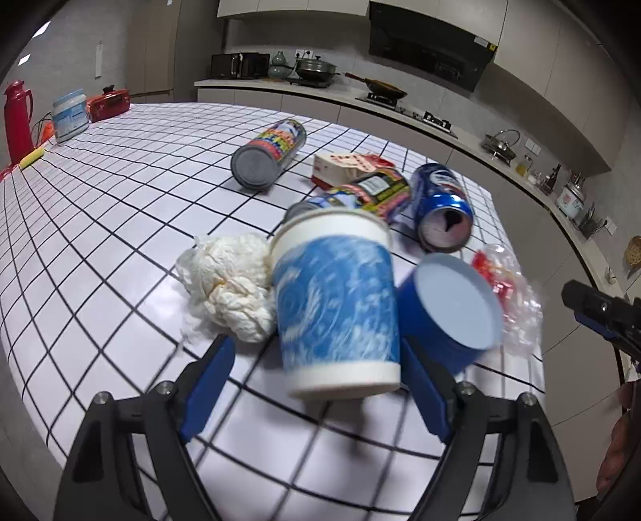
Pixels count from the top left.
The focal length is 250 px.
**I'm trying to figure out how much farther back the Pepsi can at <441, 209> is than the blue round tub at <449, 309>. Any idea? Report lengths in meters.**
roughly 0.074 metres

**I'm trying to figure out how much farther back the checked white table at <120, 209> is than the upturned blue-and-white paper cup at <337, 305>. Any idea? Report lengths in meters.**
roughly 0.096 metres

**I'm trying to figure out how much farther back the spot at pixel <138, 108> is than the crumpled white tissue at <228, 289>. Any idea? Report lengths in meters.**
roughly 0.414 metres

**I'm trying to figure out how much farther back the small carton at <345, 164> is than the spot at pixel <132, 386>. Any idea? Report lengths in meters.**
roughly 0.140 metres

